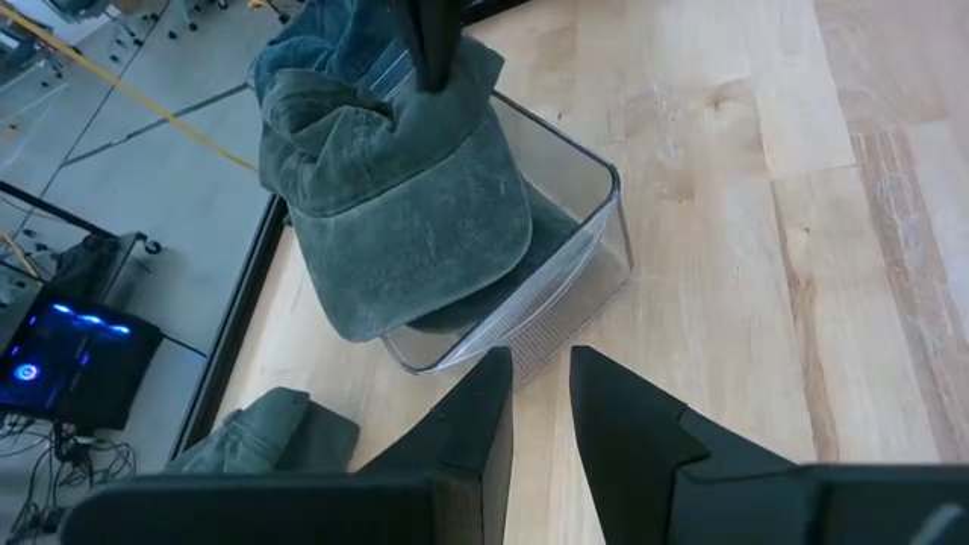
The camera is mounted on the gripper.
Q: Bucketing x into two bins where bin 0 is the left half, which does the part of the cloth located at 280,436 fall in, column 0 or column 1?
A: column 0
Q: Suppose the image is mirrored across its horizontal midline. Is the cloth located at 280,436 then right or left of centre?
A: left
